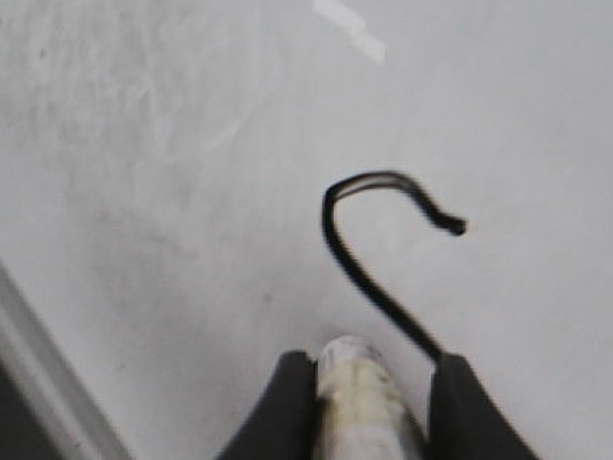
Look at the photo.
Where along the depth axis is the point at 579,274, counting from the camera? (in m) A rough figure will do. It's roughly 0.15 metres from the lens.
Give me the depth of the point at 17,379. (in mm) Its depth is about 239 millimetres.
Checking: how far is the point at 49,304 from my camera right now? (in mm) 238 millimetres or so.
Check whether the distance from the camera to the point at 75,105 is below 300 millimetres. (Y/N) Y
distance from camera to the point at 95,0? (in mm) Depth: 225 millimetres.
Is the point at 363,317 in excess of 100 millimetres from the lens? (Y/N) Y
